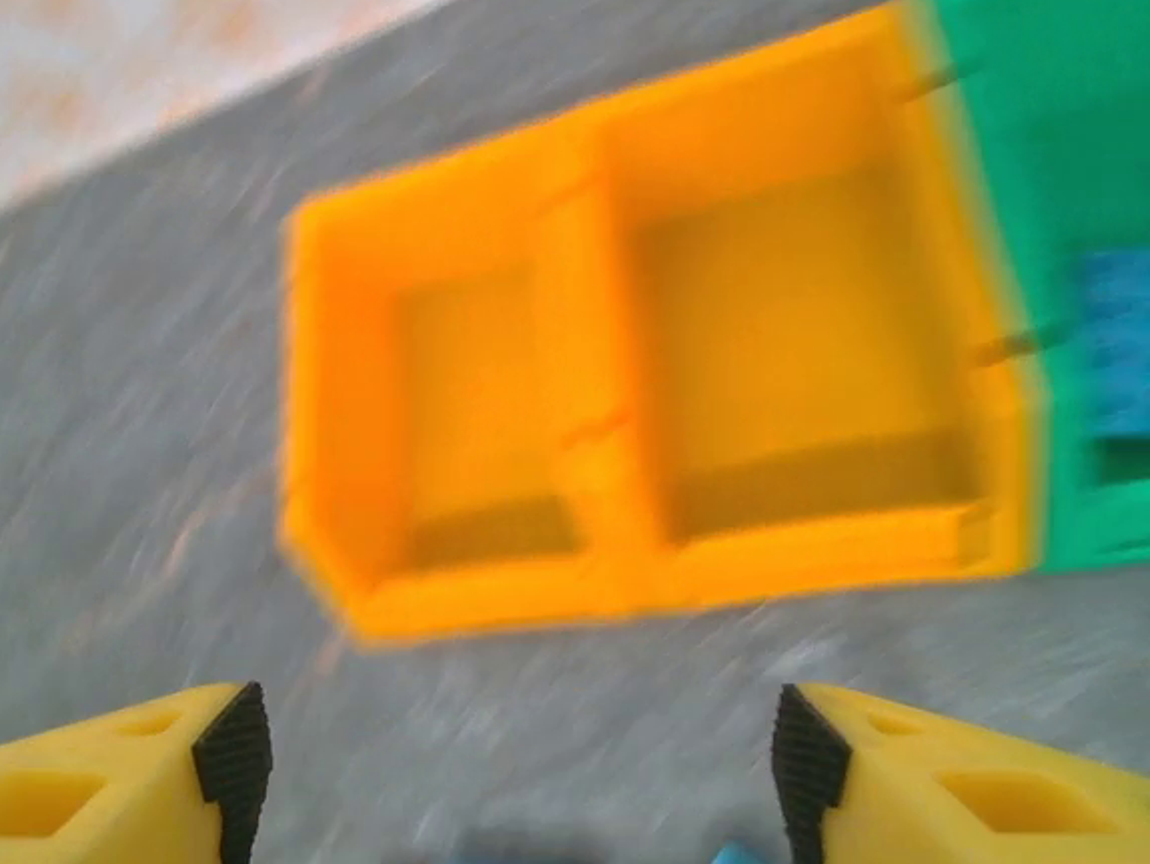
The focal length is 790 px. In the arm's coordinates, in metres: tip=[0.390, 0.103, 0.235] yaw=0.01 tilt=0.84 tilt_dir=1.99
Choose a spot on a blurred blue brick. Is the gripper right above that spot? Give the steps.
Blurred blue brick: at (1120, 341)
Where the gripper would land: (765, 682)
Error right in the picture ≈ 0.122 m
Error up in the picture ≈ 0.104 m
Picture right, in the arm's axes = (cos(yaw), sin(yaw)) = (cos(0.01), sin(0.01)) = (1.000, 0.010)
Picture up, in the arm's axes = (-sin(yaw), cos(yaw)) = (-0.010, 1.000)
Move = error right × picture right + error up × picture up = 0.122 × (1.000, 0.010) + 0.104 × (-0.010, 1.000) = (0.121, 0.105) m
New position = tip + move = (0.390, 0.103) + (0.121, 0.105) = (0.511, 0.208) m
Length of the move = √(0.121² + 0.105²) = 0.160 m
Lined up (within 0.02 m)? 0.160 ≥ 0.02, so no
